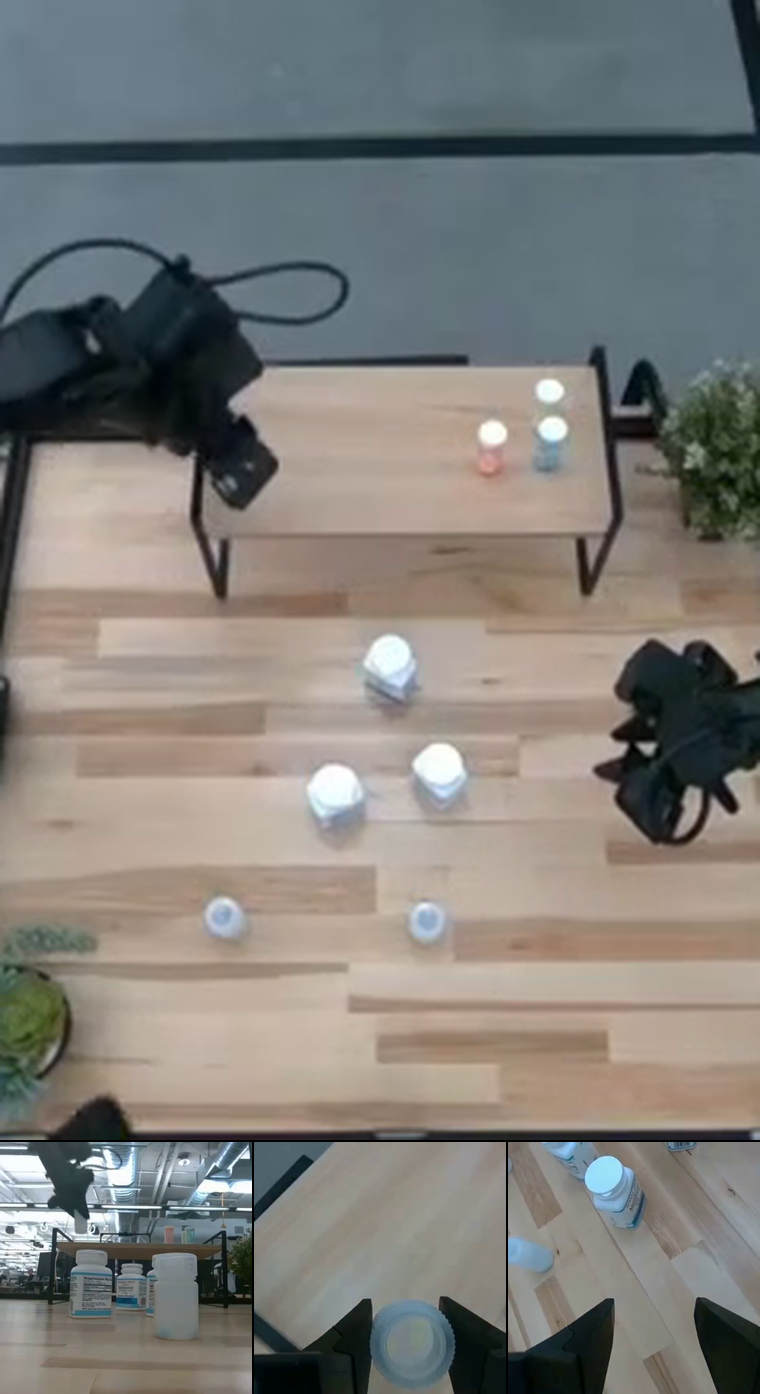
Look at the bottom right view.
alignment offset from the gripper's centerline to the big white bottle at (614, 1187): Left 3 cm / up 5 cm
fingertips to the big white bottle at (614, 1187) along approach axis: 13 cm
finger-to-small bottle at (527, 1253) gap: 22 cm
